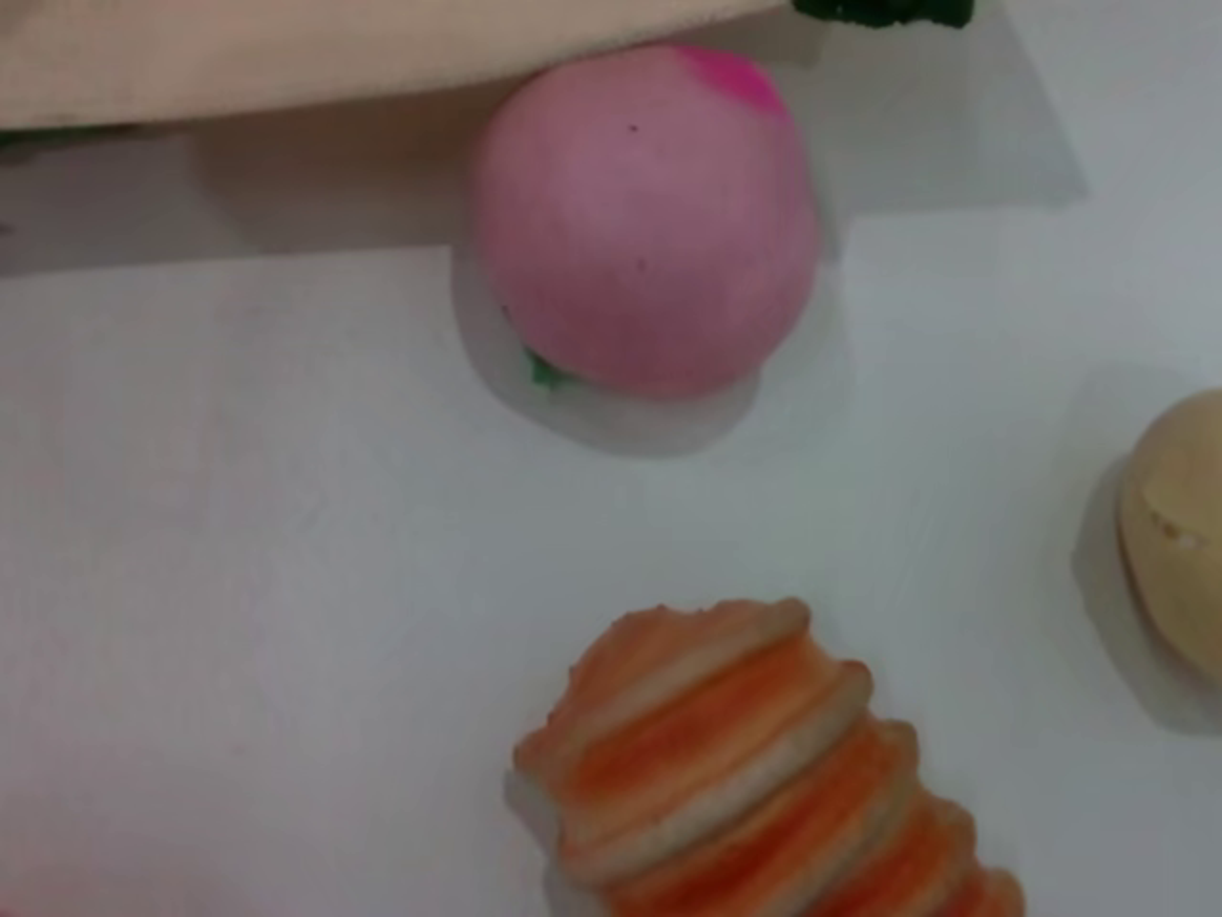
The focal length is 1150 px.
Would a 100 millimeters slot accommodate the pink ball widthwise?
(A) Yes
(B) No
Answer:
A
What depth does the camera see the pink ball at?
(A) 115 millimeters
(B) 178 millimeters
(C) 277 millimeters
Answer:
B
